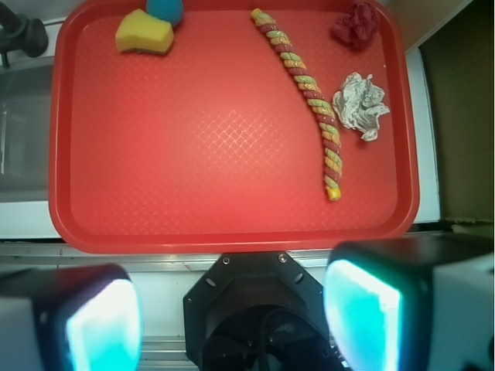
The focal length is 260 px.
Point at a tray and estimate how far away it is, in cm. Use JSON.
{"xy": [233, 224], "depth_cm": 28.1}
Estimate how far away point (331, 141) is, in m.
0.276
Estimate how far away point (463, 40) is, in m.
0.246
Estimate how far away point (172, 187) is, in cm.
28.2
